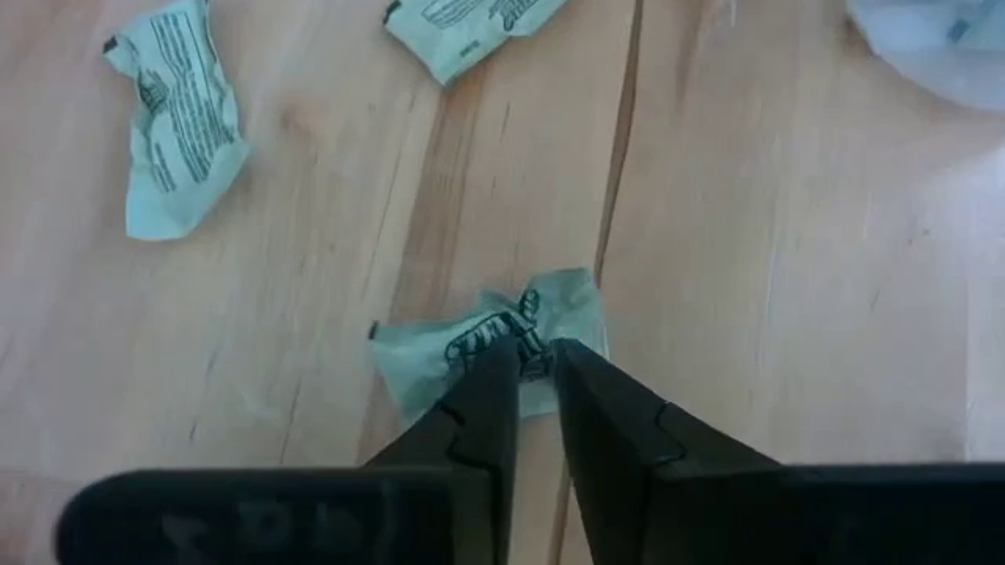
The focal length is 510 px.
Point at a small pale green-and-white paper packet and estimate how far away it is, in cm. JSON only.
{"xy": [186, 143], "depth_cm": 11.3}
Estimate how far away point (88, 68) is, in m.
0.121
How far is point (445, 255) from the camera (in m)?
0.115
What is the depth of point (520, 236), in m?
0.117
